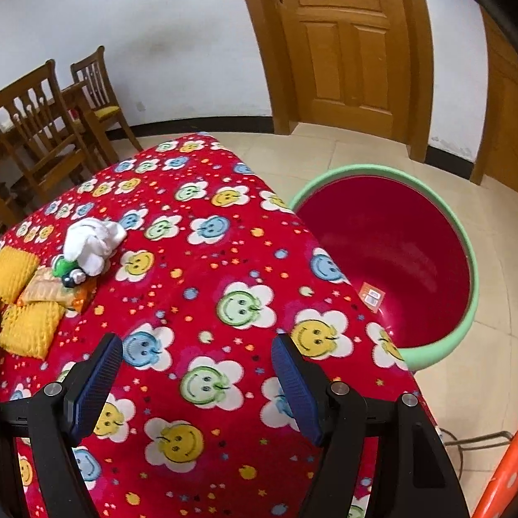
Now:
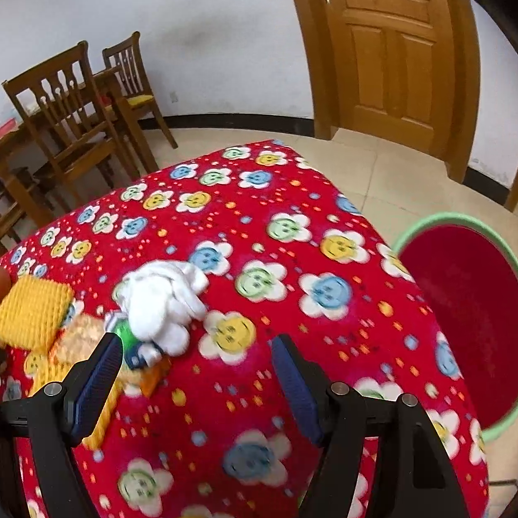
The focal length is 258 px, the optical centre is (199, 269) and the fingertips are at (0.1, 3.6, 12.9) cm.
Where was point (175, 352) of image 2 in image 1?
[94, 273]
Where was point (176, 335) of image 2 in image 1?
[94, 261]
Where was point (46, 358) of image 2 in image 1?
[15, 304]
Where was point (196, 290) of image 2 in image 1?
[117, 239]
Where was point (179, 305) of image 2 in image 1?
[95, 240]
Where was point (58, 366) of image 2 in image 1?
[23, 307]
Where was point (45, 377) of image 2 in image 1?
[13, 319]
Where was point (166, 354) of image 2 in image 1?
[89, 276]
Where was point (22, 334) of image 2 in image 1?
out of view
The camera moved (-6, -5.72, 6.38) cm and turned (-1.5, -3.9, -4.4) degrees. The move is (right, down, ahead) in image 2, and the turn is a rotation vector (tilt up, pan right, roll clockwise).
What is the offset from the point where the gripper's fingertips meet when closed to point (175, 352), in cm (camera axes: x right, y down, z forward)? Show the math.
Same point in image 1: (94, 273)
Lens distortion: small
With the camera's turn undone = (94, 273) rotated by (1.5, 3.9, 4.4) degrees = (114, 259)
Parallax in y = 259 − 352 = -93 px
Pixels from centre = 259 − 269 = -10 px
Depth = (focal length × move down − pixels from centre × move ahead) ÷ parallax = (258 × (-5.72) − (-10) × 6.38) ÷ (-93) = (-1475.76 − (-63.8)) ÷ (-93) = -1411.96 ÷ (-93) = 15.2 cm
Right of the camera ≈ -1.4 cm
Down from the camera ≈ 5.1 cm
From the fingertips = (right, down, depth) − fingertips = (-1.4, 5.1, 15.2) − (0.1, 3.6, 12.9) = (-1.5, 1.5, 2.3) cm
Is that point where the fingertips would close? no
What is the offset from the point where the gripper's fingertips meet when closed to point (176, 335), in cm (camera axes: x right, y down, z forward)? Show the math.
Same point in image 1: (94, 261)
Lens distortion: small
With the camera's turn undone = (94, 261) rotated by (1.5, 3.9, 4.4) degrees = (115, 247)
Parallax in y = 247 − 335 = -88 px
Pixels from centre = 247 − 269 = -22 px
Depth = (focal length × move down − pixels from centre × move ahead) ÷ parallax = (258 × (-5.72) − (-22) × 6.38) ÷ (-88) = (-1475.76 − (-140.36)) ÷ (-88) = -1335.4 ÷ (-88) = 15.2 cm
Right of the camera = (x − centre x) × depth ÷ focal length = (176 − 199) × 15.2 ÷ 258 = -1.4 cm
Down from the camera = (y − centre y) × depth ÷ focal length = (335 − 269) × 15.2 ÷ 258 = 3.9 cm
From the fingertips = (right, down, depth) − fingertips = (-1.4, 3.9, 15.2) − (0.1, 3.6, 12.9) = (-1.5, 0.3, 2.3) cm
Is that point where the fingertips would close? no
